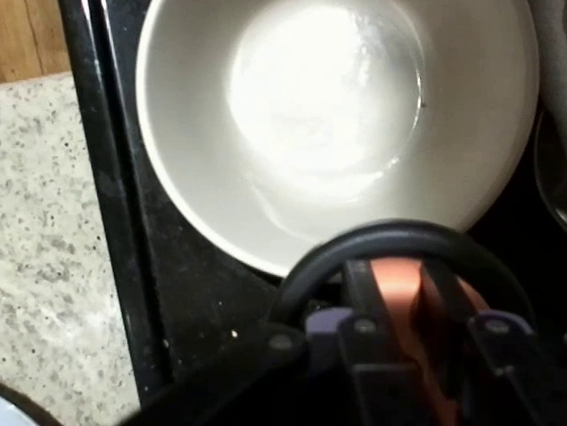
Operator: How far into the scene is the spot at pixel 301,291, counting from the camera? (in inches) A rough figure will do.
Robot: It's roughly 7 in from the lens.
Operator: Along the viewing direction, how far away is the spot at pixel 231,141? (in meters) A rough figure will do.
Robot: The spot at pixel 231,141 sits about 0.30 m away.
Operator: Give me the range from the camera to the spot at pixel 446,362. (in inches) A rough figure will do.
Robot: Depth: 5 in.
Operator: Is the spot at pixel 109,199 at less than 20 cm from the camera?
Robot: no
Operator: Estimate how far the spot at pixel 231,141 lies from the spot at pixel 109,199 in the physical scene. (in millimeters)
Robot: ~87 mm
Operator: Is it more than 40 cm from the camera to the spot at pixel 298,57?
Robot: no
